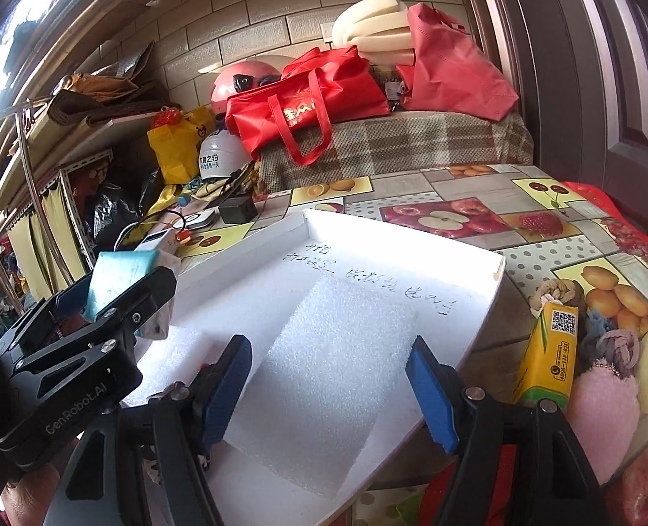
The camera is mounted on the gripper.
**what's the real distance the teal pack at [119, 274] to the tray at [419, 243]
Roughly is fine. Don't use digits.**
Twenty-four centimetres

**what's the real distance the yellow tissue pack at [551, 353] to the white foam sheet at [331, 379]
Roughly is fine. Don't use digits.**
Eleven centimetres

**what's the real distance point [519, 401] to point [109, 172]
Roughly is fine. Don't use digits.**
One hundred twenty-four centimetres

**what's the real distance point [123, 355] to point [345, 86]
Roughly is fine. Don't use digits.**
Sixty-four centimetres

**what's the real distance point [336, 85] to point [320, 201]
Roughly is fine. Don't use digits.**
Thirty centimetres

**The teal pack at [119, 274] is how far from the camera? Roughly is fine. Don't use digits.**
Thirteen centimetres

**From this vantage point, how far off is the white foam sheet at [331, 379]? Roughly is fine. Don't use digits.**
Nine centimetres

